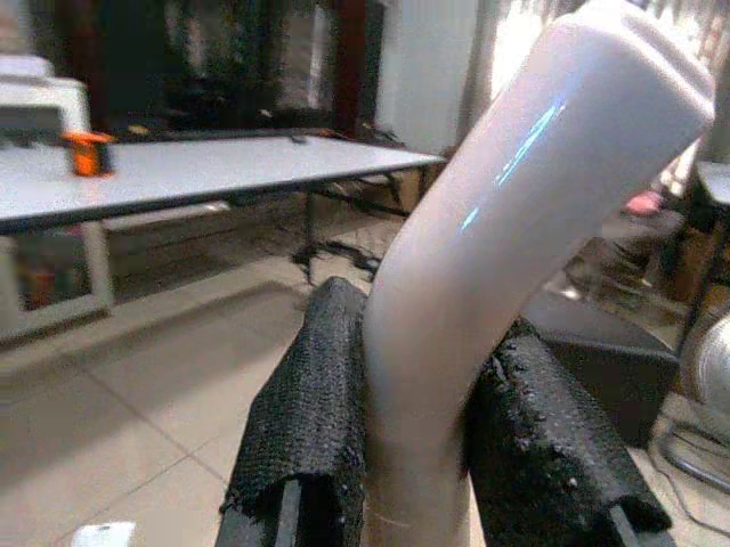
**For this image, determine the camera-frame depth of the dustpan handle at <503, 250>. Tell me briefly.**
Roughly 6 centimetres from the viewpoint.

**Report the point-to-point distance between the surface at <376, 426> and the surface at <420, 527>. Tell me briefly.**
~2 centimetres

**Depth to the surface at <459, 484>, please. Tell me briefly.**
Somewhere near 8 centimetres.

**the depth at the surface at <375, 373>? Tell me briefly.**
Roughly 8 centimetres.

